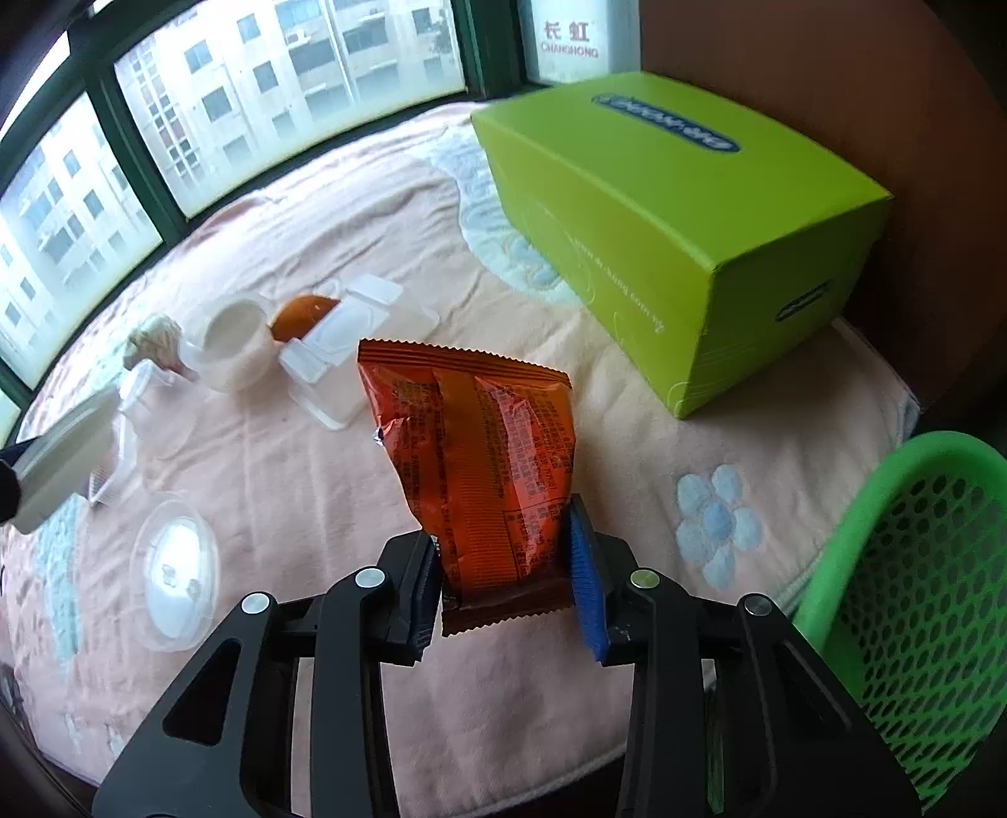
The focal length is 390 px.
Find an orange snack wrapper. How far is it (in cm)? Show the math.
Pixel: (477, 430)
Edges: (403, 488), (574, 447)
Size in the image = √((574 - 403)² + (488 - 447)²) = 176 px
Real size ≈ 5.3 cm
Depth = focal length · real size / size in the image = 390 · 5.3 / 176 = 11.7 cm
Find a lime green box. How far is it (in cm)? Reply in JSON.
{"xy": [711, 234], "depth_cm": 9.2}
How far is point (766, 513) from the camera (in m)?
0.129
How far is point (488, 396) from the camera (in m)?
0.125
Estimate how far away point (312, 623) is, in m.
0.066
